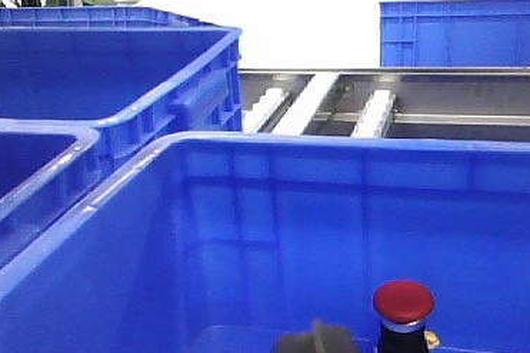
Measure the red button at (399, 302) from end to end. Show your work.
Physical size ≈ 3.6 cm
Edges: (373, 302), (433, 302)
Apparent size = 433 - 373 = 60 px
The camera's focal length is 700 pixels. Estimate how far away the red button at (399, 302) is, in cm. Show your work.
Distance from the camera = focal length * physical size / apparent size = 700 * 3.6 / 60 = 42.0 cm
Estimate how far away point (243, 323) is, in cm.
52.3
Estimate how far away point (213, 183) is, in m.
0.48
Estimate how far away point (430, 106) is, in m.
1.07
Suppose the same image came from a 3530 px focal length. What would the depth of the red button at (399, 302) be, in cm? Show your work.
Distance from the camera = focal length * physical size / apparent size = 3530 * 3.6 / 60 = 211.8 cm
